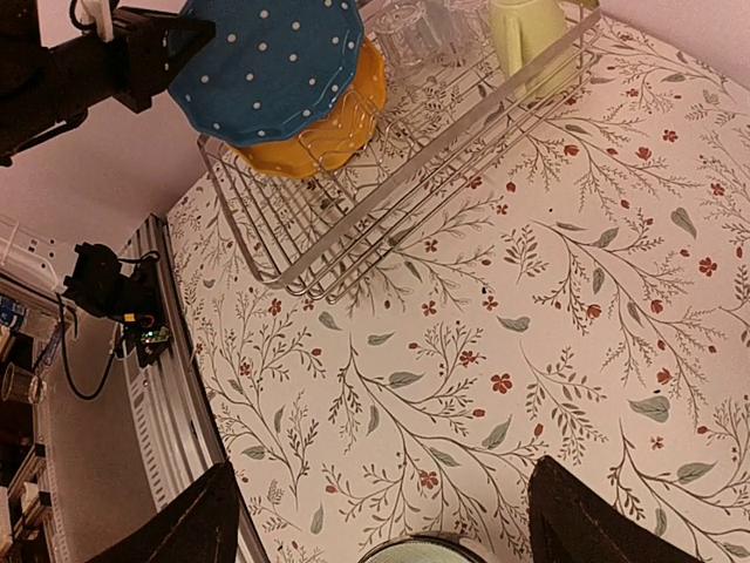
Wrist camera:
[request] To tap the pale green mug at (527, 26) on the edge farthest from the gripper, which edge should the gripper aim for, right or left as seen by the camera?
[reply] right
[request] Which half of the picture would contain the pale green mug at (527, 26), right or left, after a flip that keeps the top and bottom edges where they are?
[reply] left
[request] For the slowest grab of the floral cloth at (564, 317), should the gripper parked at the left or right edge of the picture be used?
[reply] left
[request] To move the floral cloth at (564, 317) off the picture by the shortest route, should it be slid left or right?
[reply] right
